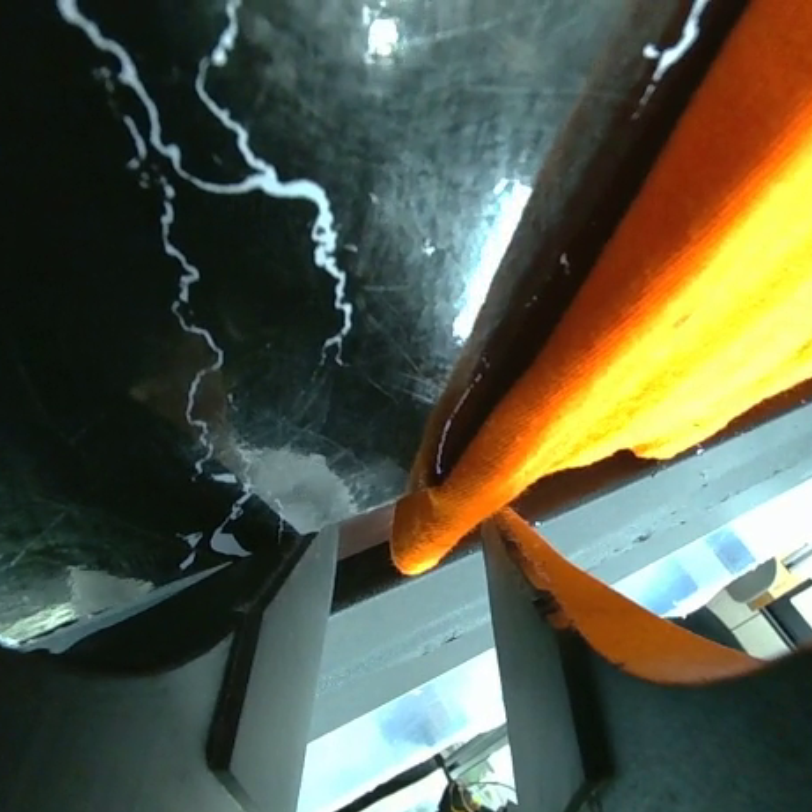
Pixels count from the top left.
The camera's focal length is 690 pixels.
> How far away is the orange cloth at pixel (795, 236) from the hand's fingertips, in m? Roughly is fine.
0.09 metres
